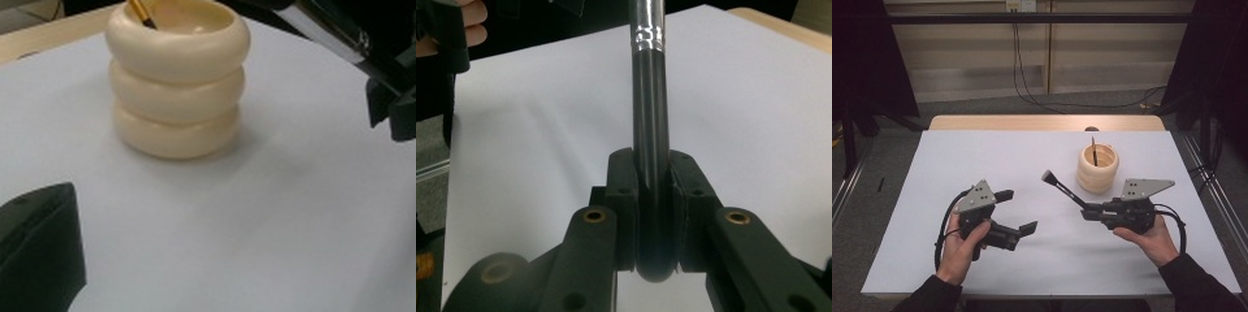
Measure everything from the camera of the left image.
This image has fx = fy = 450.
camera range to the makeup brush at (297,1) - 13 centimetres
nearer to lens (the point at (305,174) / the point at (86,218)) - the point at (86,218)
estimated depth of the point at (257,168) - 35 centimetres
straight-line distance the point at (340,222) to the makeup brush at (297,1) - 21 centimetres
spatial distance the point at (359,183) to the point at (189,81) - 15 centimetres
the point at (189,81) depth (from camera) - 30 centimetres
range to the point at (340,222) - 31 centimetres
